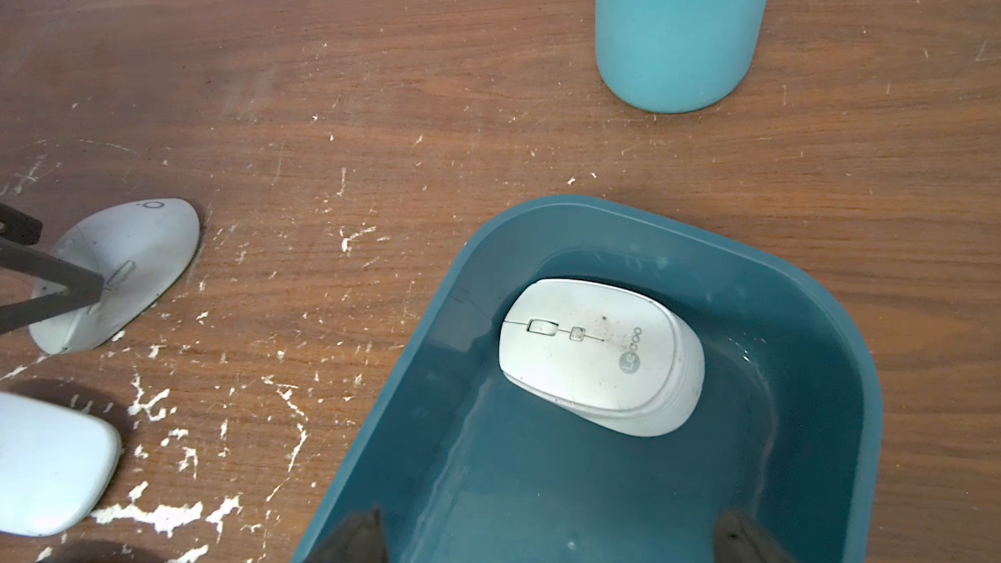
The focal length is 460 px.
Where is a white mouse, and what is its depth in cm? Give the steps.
Position in the image: (594, 348)
Edges: (510, 309), (699, 396)
Size in pixels = sqrt((699 - 510)^2 + (396 - 309)^2) = 208 px
True size ≈ 9.6 cm
Depth = focal length * true size / size in pixels = 460 * 9.6 / 208 = 21.2 cm
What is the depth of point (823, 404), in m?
0.176
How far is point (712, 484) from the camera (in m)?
0.202
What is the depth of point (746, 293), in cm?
19.1
